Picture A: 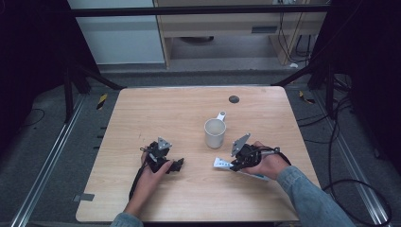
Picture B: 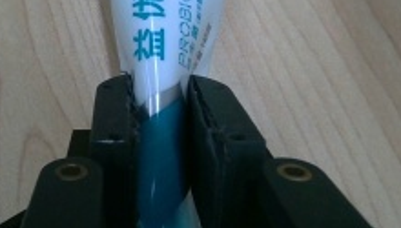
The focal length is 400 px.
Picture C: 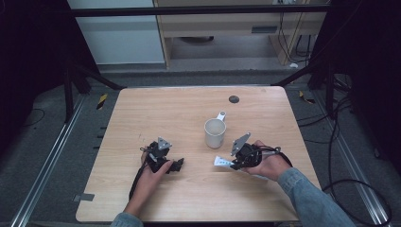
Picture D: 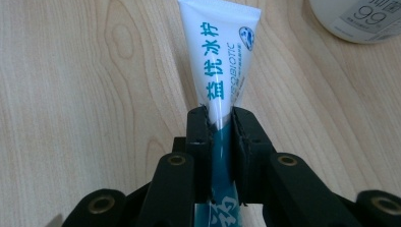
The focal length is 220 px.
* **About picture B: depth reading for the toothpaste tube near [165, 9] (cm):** 9.3
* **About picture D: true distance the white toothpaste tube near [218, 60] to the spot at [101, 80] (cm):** 8.1
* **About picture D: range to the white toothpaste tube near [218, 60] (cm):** 9.4
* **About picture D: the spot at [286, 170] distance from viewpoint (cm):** 6.7
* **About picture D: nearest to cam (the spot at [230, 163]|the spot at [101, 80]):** spot at [230, 163]
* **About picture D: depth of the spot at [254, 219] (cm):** 12.2
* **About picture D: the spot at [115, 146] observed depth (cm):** 13.0
